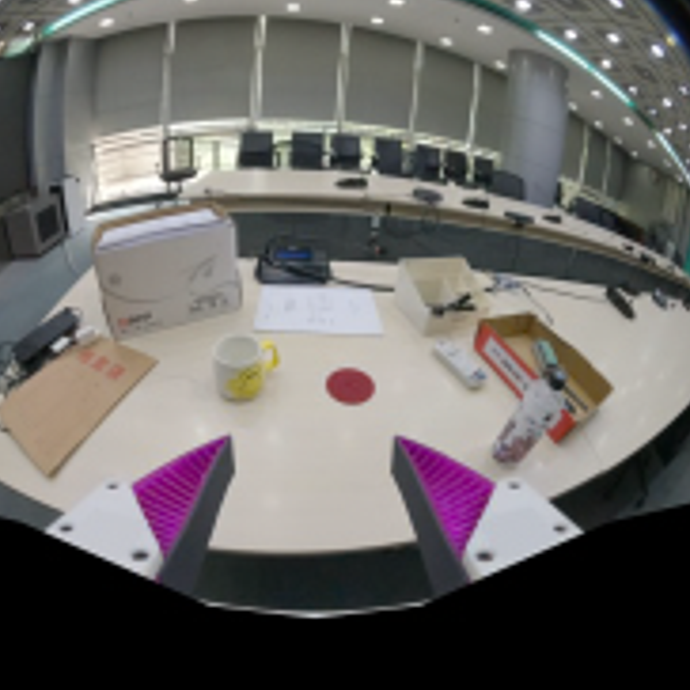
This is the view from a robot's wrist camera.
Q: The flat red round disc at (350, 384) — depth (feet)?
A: 2.0
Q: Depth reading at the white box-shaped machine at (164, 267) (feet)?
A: 1.9
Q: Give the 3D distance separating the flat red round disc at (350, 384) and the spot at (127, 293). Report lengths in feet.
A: 1.6
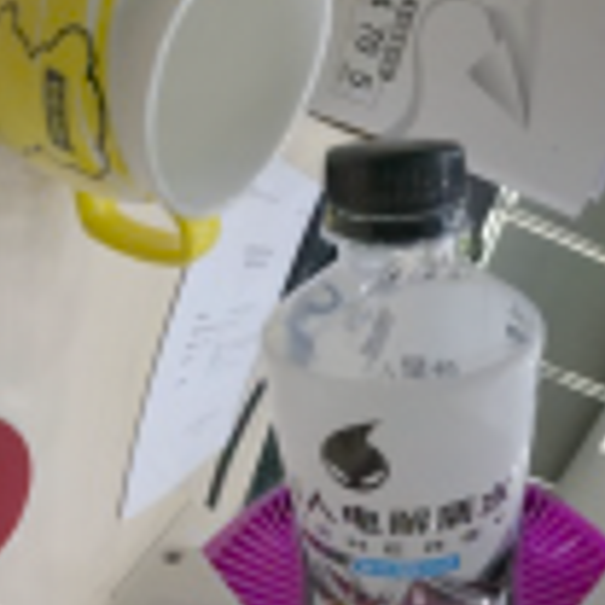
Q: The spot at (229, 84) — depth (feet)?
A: 0.5
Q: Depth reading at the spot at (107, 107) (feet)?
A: 0.3
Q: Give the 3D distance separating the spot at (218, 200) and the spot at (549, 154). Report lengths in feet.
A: 0.8
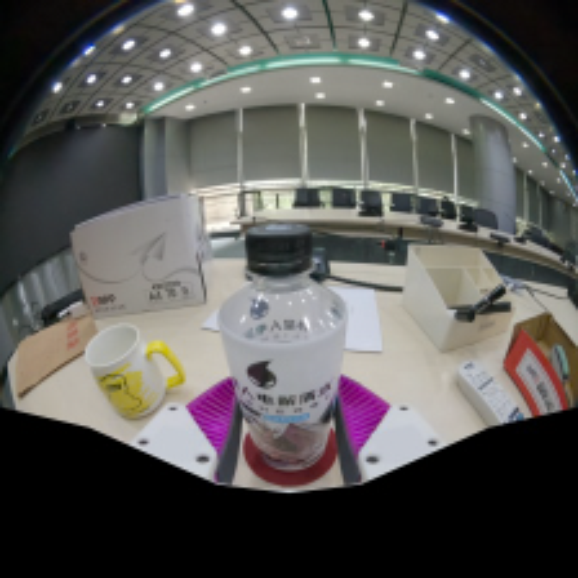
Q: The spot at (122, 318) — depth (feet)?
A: 1.3
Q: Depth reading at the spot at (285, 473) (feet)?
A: 0.5
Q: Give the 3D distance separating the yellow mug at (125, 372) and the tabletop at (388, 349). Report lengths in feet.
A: 1.1
